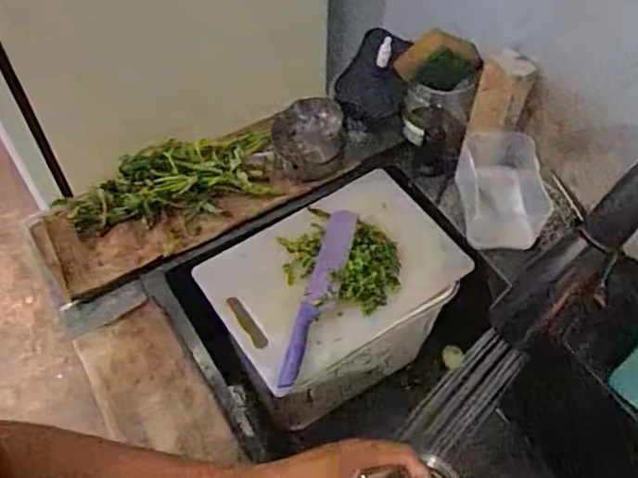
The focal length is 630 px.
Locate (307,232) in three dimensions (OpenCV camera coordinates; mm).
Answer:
(-15, -8, 795)

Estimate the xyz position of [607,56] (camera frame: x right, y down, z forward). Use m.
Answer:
(0.332, -0.210, 0.719)

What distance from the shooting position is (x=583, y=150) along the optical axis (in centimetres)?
76.6

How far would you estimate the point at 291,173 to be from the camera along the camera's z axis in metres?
0.832

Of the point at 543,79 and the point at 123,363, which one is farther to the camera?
the point at 543,79

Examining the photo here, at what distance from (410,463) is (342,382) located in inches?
17.04

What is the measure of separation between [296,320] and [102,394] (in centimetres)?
22.4

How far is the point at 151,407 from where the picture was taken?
2.148 feet

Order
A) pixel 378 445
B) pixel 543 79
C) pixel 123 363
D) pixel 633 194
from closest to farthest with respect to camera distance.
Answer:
pixel 633 194 → pixel 378 445 → pixel 123 363 → pixel 543 79

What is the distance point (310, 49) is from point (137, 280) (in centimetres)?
34.5

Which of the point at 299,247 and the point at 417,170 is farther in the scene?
the point at 417,170

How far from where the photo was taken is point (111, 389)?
0.672 meters

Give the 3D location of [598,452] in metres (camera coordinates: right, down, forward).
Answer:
(0.368, 0.282, 0.824)

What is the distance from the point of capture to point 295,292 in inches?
29.28

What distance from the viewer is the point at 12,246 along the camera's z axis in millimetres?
2020

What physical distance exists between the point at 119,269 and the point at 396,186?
1.227ft

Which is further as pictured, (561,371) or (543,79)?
(561,371)

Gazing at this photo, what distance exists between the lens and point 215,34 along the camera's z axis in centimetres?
70.2

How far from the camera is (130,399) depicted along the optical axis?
0.670 meters

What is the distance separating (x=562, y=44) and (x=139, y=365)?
0.614 m

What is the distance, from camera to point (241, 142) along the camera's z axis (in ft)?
2.871

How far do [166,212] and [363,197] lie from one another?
0.259 metres

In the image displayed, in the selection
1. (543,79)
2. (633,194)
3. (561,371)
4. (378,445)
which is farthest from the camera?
(561,371)
